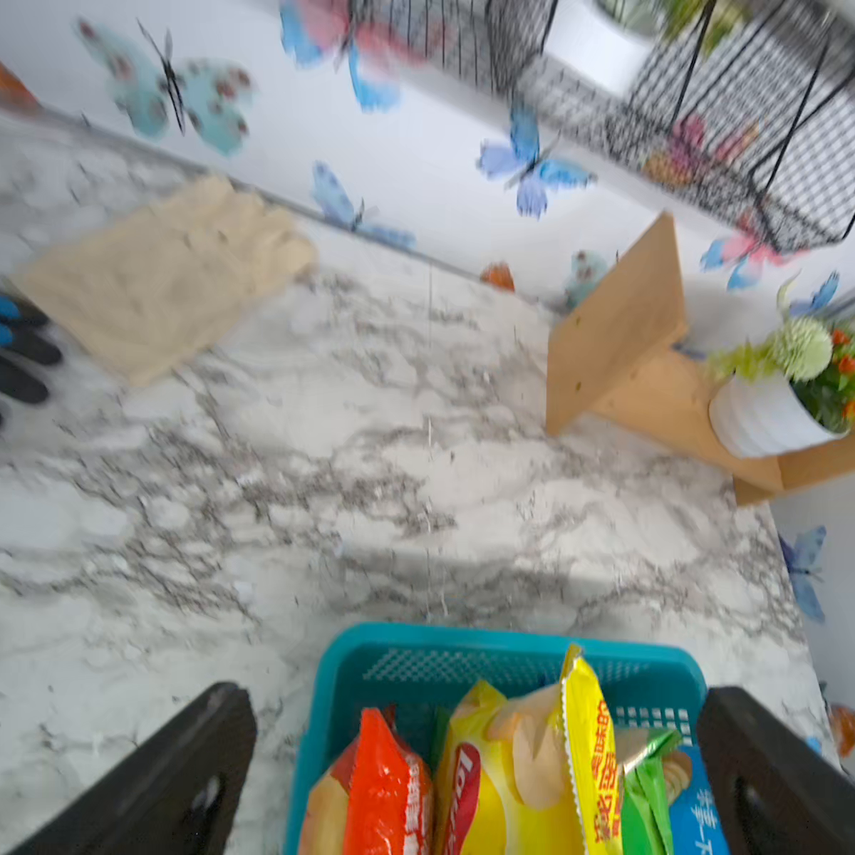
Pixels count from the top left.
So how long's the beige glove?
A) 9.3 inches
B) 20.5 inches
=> A)
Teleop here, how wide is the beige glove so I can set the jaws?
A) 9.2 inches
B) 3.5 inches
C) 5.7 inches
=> C)
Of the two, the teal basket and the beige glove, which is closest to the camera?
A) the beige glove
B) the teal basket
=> B)
